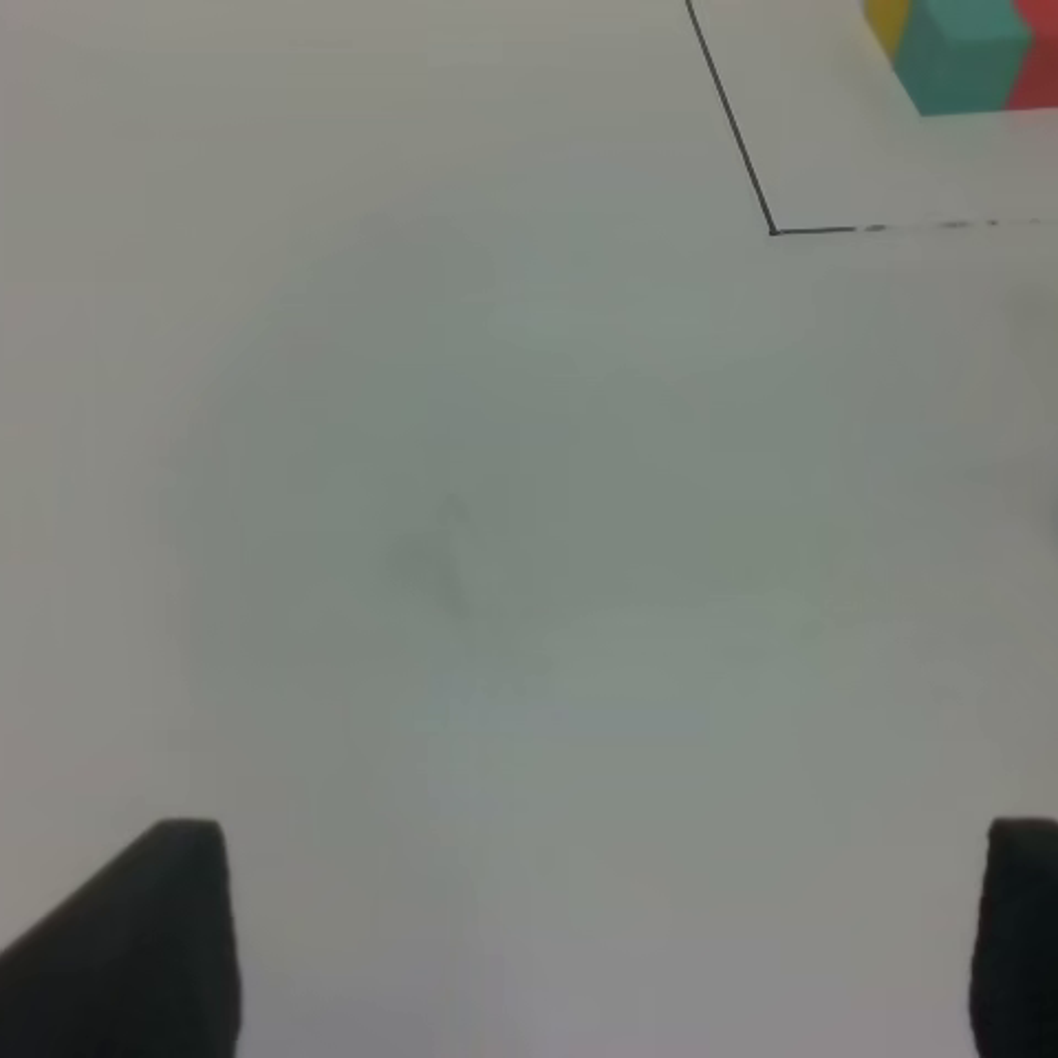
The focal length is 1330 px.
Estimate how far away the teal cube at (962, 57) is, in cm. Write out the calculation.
True span ≈ 5.6 cm
Edge pixels: (895, 57), (1023, 57)
Span in pixels = 1023 − 895 = 128 px
Distance from the camera = focal length × true span / span in pixels = 1330 × 5.6 / 128 = 58.2 cm
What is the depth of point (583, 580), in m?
0.419
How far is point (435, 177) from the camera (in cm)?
53.0
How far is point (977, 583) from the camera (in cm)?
43.4
